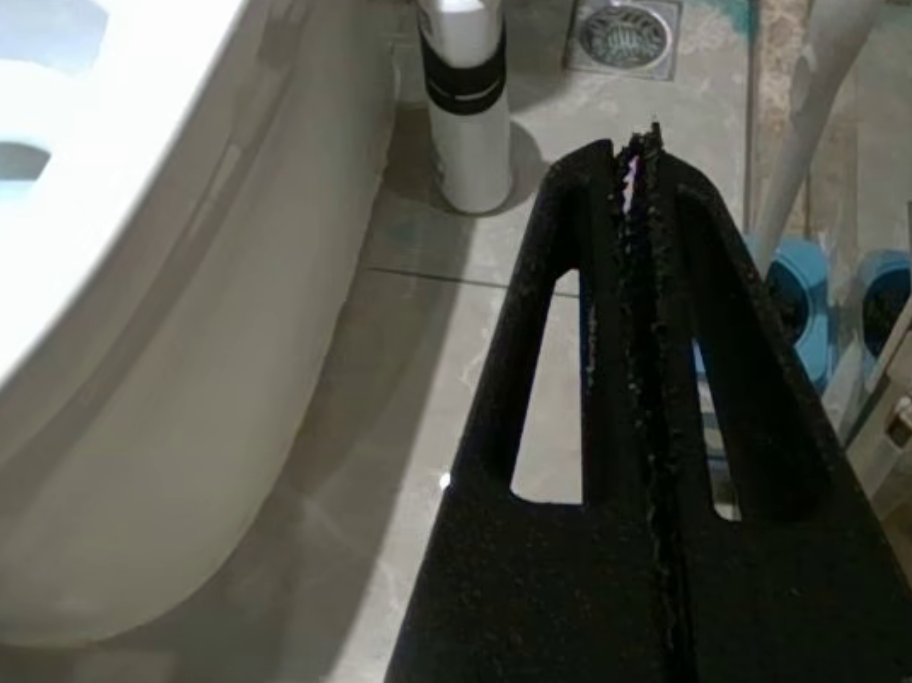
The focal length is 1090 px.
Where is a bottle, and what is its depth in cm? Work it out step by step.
Location: (464, 68)
Edges: (422, 64), (505, 61)
Apparent size = sqrt((505 - 422)**2 + (64 - 61)**2) = 83 px
Real size ~ 5.7 cm
Distance from the camera = focal length * real size / apparent size = 1090 * 5.7 / 83 = 74.9 cm
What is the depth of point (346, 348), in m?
0.815
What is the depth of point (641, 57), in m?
0.957
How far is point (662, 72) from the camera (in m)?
0.947
